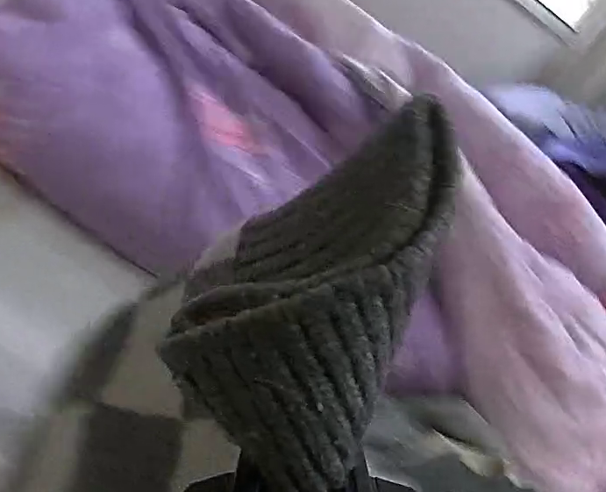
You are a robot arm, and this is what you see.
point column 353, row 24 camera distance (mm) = 921
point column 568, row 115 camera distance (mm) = 2048
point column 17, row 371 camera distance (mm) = 355
